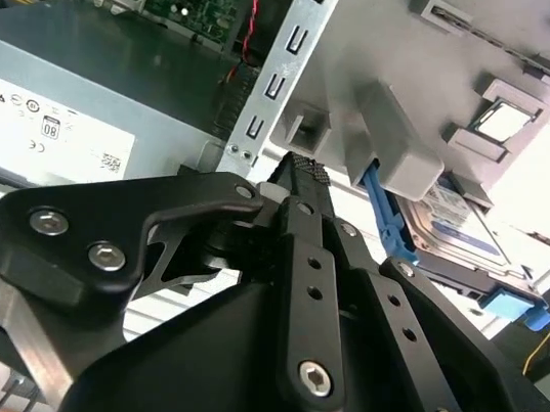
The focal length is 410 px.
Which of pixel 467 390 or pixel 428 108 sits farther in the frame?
pixel 428 108

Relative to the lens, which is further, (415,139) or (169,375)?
(415,139)

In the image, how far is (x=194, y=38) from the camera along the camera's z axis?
31.7 centimetres

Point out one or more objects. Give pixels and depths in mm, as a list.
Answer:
- disk (460, 233): 289 mm

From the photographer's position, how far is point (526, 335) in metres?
1.695

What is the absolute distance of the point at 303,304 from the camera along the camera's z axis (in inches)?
3.09

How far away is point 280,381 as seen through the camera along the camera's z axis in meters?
0.061

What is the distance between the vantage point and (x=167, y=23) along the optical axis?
1.017ft

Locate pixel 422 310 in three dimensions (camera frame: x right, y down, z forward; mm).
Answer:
(39, 27, 106)

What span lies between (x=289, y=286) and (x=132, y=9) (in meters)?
0.278

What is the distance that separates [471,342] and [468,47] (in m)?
0.300

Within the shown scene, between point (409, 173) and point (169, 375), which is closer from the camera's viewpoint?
point (169, 375)

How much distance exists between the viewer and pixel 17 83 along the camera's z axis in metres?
0.199

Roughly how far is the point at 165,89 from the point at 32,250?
0.179 metres

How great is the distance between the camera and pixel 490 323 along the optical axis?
19.83 inches

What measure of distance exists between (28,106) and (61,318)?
178 mm

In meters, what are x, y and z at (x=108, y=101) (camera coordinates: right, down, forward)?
(-0.084, -0.053, 0.203)

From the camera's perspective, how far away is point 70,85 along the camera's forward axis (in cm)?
19.9
